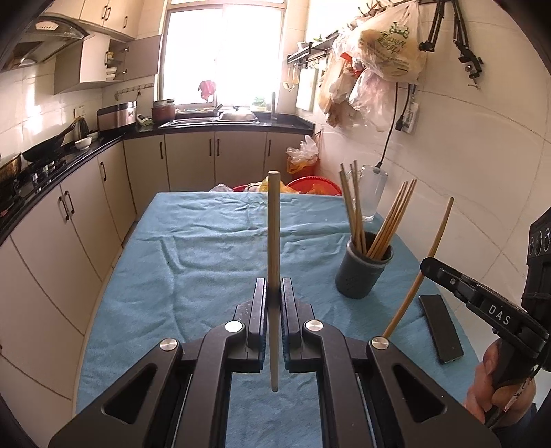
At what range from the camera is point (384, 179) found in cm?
51.4

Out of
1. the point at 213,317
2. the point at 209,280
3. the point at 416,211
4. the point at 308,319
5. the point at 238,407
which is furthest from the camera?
the point at 416,211

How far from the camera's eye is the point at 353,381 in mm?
48

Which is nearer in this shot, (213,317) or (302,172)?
(213,317)

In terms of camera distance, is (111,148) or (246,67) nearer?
(111,148)

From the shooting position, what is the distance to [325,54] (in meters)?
0.995

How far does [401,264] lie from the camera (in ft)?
1.448

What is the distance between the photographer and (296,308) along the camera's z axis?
92 mm

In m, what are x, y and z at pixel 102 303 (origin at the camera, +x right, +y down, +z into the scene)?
(-0.294, 0.127, 0.258)

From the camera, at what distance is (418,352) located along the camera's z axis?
25.3 cm

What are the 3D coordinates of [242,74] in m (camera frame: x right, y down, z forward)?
(-0.284, -1.422, 1.553)

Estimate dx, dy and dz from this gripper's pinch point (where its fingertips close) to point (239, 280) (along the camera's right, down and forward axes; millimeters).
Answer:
(-61, 54, 232)

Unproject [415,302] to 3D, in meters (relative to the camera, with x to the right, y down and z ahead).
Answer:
(0.290, 0.149, 0.346)

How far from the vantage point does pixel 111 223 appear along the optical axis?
1.131 metres

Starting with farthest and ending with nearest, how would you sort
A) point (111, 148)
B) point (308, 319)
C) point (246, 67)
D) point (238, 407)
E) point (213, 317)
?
point (246, 67) > point (111, 148) > point (213, 317) > point (238, 407) > point (308, 319)

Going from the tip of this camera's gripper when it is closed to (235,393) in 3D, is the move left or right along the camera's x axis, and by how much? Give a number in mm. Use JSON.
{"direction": "left", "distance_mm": 48}

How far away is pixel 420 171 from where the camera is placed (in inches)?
21.42

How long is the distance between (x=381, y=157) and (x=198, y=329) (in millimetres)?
840

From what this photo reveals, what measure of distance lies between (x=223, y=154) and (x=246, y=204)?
0.997 m

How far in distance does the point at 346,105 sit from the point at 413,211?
636 millimetres

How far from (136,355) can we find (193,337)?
93mm

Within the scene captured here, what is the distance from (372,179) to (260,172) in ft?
3.673

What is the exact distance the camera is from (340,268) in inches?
14.34

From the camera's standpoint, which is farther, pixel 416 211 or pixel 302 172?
pixel 302 172

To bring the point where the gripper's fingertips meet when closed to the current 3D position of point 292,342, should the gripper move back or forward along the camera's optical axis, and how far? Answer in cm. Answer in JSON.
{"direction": "back", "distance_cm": 5.8}

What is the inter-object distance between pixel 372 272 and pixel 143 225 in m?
0.499

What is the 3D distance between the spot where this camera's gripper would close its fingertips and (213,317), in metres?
0.212
